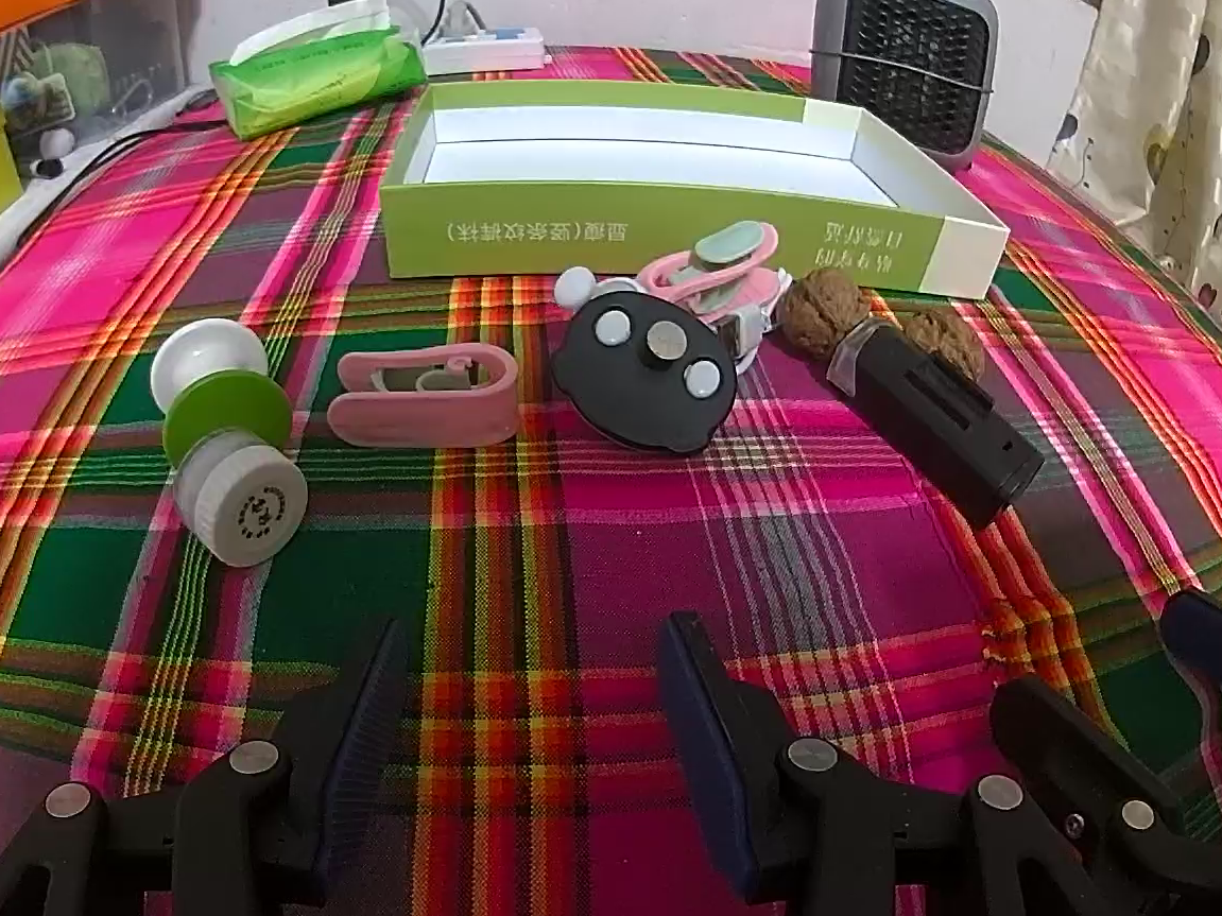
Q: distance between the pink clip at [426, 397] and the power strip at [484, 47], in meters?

about 0.42m

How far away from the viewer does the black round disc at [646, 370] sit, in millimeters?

about 159mm

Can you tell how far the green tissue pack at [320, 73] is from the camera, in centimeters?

about 36cm

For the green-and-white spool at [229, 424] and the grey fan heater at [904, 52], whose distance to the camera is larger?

the grey fan heater

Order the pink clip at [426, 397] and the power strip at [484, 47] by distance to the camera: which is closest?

the pink clip

